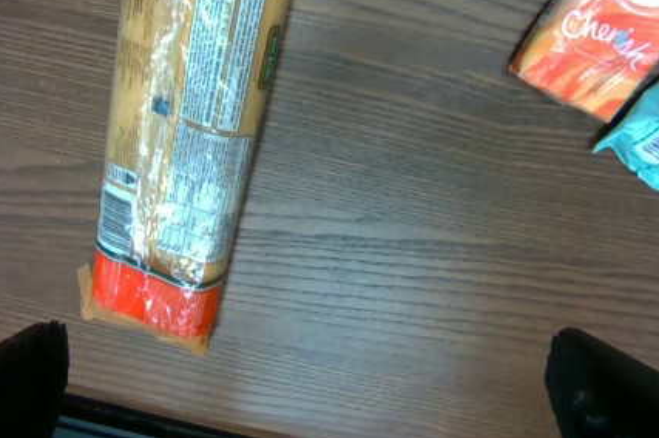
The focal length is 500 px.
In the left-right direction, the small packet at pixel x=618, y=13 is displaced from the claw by 13.5 cm to the right.
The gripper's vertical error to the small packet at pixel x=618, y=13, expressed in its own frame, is 4.2 cm up.
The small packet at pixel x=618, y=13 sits 22.0 cm from the camera.
